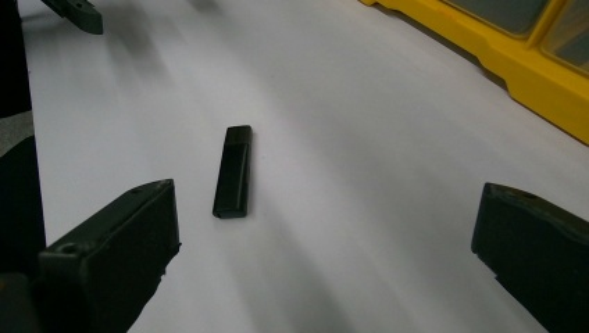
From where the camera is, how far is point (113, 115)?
227 millimetres

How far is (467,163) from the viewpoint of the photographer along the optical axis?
0.547ft

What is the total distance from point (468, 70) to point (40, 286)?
0.24 m

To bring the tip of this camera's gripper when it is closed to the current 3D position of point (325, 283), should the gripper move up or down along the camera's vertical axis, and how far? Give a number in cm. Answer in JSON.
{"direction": "down", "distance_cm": 4.8}

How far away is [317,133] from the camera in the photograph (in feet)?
0.62

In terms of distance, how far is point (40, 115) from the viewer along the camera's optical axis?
9.34 inches

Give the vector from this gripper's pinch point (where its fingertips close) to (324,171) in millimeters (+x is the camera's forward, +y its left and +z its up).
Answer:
(62, -9, 4)

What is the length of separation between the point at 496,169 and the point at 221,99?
7.08 inches

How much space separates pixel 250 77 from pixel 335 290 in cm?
16.3

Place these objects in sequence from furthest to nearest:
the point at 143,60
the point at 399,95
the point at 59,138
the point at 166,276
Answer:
the point at 143,60 → the point at 59,138 → the point at 399,95 → the point at 166,276

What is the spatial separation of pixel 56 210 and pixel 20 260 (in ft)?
0.32

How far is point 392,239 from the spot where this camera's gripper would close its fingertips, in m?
0.06

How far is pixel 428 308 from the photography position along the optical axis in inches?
5.13

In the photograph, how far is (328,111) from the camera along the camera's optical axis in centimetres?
19.9

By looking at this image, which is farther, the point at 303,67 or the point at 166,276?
the point at 303,67

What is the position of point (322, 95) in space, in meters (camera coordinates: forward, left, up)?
(0.208, -0.020, 0.049)

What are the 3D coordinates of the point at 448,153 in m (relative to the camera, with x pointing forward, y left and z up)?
(0.171, -0.088, 0.007)

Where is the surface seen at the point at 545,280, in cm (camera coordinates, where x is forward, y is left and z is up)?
(6.9, -5.8, -2.7)

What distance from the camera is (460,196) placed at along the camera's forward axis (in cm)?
15.7

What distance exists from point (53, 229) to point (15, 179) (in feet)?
0.49

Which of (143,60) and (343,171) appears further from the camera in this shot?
(143,60)

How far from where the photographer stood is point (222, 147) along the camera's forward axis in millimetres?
195

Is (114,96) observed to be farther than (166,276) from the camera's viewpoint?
Yes

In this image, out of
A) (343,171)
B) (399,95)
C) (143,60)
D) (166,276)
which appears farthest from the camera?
(143,60)

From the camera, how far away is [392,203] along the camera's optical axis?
159mm

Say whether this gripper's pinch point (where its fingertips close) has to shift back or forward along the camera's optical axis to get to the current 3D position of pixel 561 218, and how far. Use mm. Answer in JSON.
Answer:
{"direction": "back", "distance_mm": 44}

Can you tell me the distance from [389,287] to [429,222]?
1.54 inches
